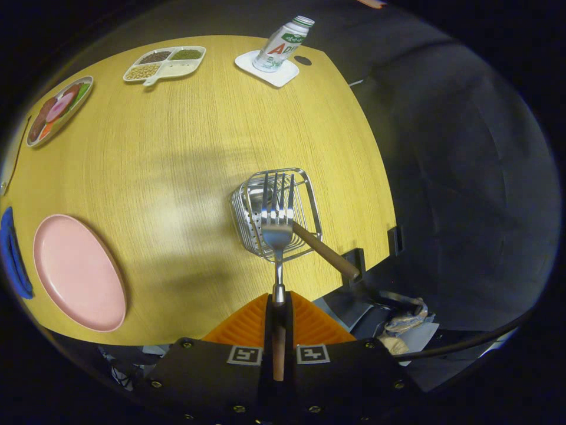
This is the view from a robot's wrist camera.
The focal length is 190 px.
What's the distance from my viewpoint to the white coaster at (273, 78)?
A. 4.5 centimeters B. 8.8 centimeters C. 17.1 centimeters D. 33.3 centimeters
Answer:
D
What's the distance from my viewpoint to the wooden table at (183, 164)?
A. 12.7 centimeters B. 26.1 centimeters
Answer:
B
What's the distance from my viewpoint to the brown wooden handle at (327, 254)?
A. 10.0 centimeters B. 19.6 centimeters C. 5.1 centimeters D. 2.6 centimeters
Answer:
B
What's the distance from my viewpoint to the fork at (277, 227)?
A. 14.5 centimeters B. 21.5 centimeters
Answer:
A
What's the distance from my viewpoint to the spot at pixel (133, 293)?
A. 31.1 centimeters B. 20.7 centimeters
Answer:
B
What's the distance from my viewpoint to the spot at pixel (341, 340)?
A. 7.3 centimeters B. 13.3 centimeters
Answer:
A
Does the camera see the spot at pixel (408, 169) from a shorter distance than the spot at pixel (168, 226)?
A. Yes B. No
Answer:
B
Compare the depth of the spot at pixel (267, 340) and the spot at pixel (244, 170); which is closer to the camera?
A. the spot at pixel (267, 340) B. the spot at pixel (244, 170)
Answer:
A
